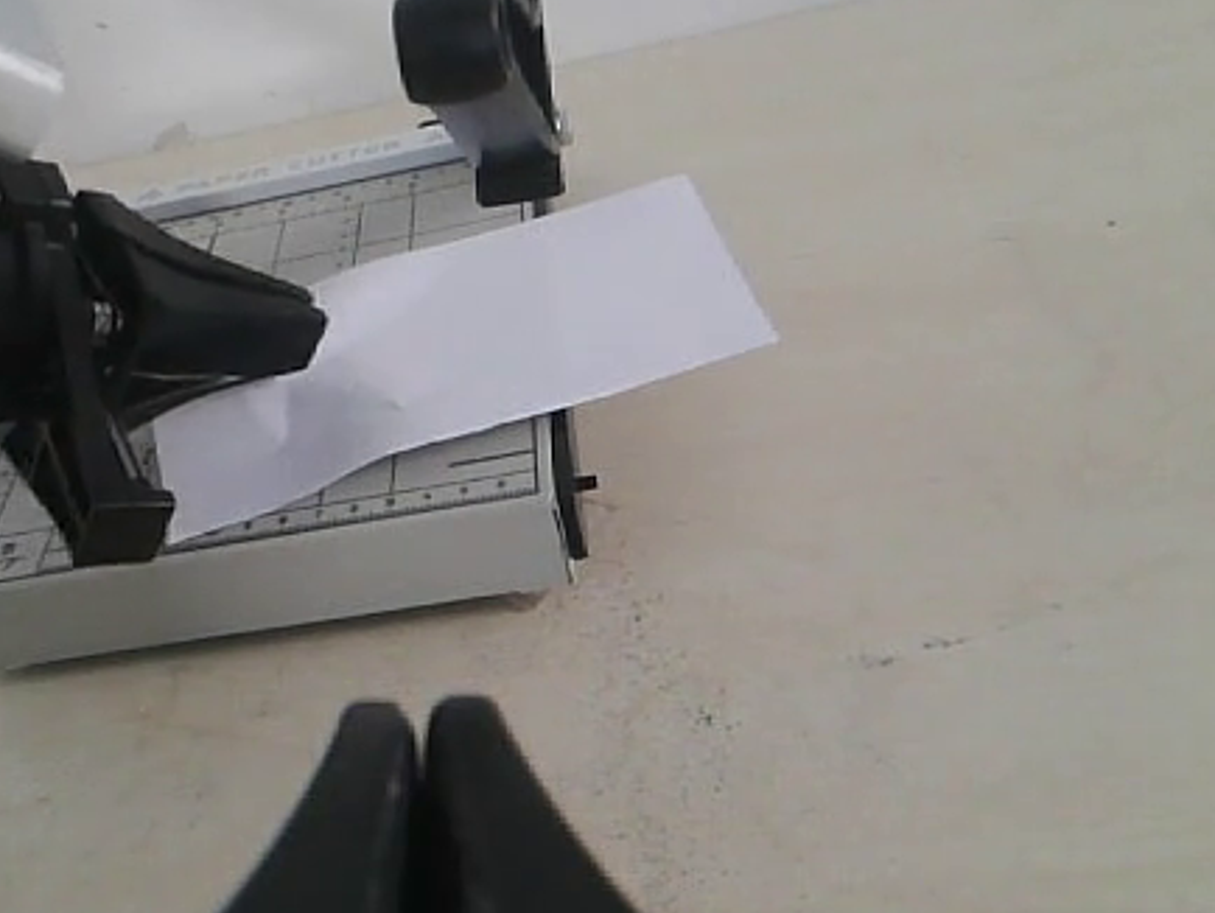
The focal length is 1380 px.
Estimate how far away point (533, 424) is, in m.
0.378
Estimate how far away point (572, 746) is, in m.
0.337
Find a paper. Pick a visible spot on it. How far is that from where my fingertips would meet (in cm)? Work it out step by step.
Where the fingertips would meet: pixel (420, 796), depth ≈ 12.0 cm
Paper: pixel (603, 298), depth ≈ 40.2 cm
Forward = object depth - fingertip depth = 40.2 - 12.0 = 28.2 cm
Right of the fingertips ≈ 5.2 cm
Down from the fingertips ≈ -7.0 cm
Distance = √(forward² + right² + down²) = √(28.2² + 5.2² + (-7.0)²) = 29.5 cm
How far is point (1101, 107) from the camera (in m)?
0.507
